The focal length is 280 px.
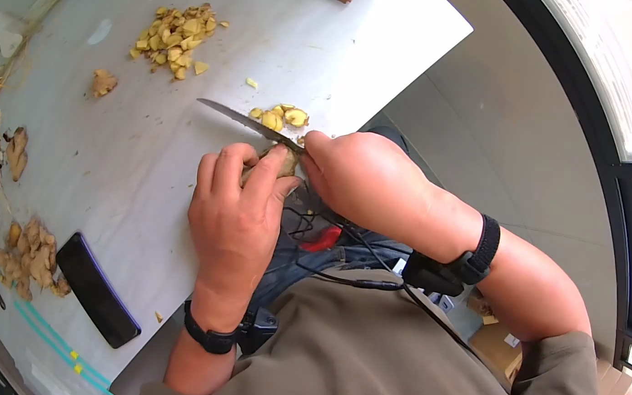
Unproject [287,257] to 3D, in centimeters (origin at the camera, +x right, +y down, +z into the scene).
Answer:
(-5.7, 11.7, 53.6)

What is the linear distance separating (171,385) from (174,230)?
208mm

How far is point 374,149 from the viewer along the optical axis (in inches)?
9.60

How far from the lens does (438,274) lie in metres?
0.25

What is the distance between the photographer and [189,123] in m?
0.29

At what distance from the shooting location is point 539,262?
19.9 centimetres

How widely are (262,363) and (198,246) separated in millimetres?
144

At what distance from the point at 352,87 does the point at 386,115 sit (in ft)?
2.69

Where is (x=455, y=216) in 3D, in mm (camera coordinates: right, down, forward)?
(120, 15, 219)

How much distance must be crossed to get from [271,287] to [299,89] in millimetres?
352

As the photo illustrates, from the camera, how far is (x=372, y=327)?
265mm

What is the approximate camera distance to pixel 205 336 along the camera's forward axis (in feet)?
0.86

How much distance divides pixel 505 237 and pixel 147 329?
0.43 meters

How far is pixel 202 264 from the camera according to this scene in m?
0.26

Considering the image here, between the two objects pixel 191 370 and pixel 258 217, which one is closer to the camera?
pixel 258 217

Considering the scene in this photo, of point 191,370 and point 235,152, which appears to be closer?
point 235,152

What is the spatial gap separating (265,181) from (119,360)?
13.95 inches

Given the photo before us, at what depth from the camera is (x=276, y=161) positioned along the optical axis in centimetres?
25.2

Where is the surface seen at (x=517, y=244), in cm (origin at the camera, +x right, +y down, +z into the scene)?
(19.2, 4.0, 21.1)

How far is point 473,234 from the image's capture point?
0.700 ft
